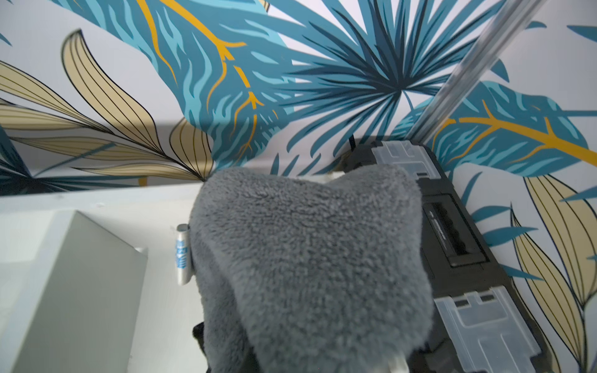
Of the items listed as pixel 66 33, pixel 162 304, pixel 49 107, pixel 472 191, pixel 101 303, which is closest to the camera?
pixel 101 303

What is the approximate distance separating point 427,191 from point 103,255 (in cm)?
48.3

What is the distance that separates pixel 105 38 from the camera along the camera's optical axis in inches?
11.30

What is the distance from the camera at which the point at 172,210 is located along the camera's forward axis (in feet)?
0.516

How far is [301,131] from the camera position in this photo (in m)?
0.482

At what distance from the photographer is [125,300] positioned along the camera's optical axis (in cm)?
18.2

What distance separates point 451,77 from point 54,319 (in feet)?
1.992

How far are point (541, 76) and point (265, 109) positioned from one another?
0.441 metres

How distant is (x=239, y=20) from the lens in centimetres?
29.7

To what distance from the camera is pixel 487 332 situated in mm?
295

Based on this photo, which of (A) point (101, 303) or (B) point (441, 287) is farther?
(B) point (441, 287)

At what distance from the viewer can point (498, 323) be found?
304mm

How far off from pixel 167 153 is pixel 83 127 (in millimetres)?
139

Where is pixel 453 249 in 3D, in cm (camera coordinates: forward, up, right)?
(35.9, -10.5, 27.4)

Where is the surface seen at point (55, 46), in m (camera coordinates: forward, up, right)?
(0.286, 0.175, -0.327)

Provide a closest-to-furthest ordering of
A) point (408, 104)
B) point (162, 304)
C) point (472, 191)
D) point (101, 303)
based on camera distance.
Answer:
point (101, 303), point (162, 304), point (472, 191), point (408, 104)

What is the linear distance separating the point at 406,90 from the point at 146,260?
1.688ft

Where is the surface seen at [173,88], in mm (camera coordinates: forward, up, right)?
(358, 152, -205)

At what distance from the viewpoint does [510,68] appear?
348 mm

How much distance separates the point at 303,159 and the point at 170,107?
317 millimetres

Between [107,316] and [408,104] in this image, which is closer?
[107,316]

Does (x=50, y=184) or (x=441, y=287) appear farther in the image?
(x=50, y=184)

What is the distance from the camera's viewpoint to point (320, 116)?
0.456 meters
